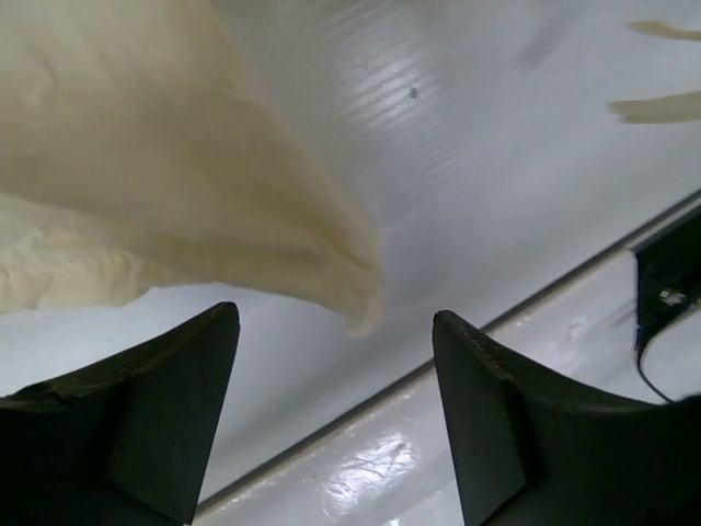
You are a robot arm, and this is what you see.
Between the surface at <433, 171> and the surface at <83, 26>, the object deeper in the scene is the surface at <433, 171>.
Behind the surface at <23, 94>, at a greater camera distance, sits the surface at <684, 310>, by 6.8 inches.
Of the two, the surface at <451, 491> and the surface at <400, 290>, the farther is the surface at <451, 491>.
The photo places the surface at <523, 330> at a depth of 9.5 inches.
